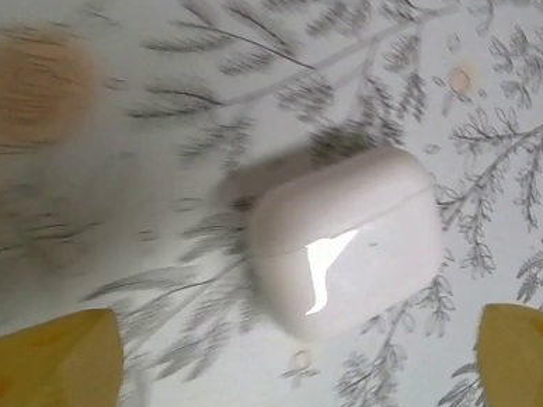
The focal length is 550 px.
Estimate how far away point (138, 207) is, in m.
0.143
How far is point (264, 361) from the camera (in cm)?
15.4
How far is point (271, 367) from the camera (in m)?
0.155
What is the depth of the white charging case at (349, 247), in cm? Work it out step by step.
True span ≈ 4.2 cm
Endpoints: (320, 169), (375, 314)
Span in the image = sqrt((375 - 320)^2 + (314 - 169)^2) = 155 px
Depth = focal length * true span / span in the image = 550 * 4.2 / 155 = 14.9 cm
